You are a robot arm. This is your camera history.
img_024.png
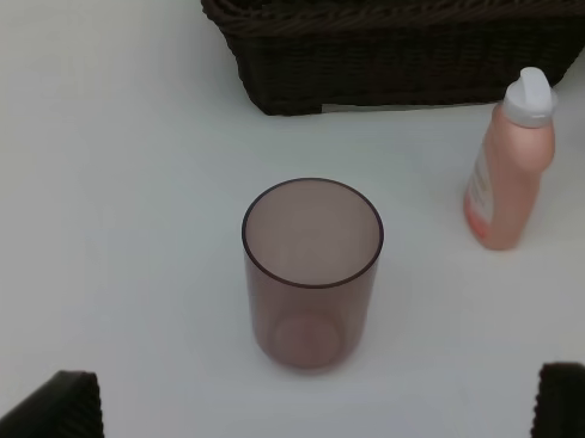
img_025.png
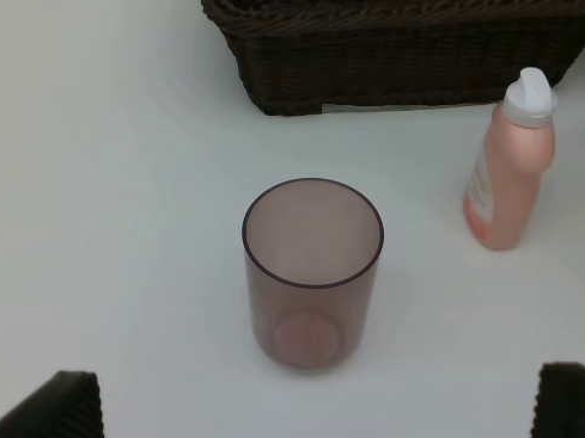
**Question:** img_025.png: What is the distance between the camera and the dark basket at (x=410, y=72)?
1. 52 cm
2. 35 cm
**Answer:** 1.

